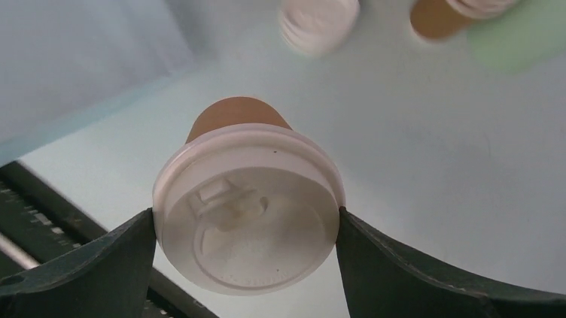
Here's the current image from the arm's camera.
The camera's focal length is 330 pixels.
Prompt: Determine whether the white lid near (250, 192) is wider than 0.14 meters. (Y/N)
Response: N

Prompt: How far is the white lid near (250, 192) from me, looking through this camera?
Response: Roughly 11.9 centimeters

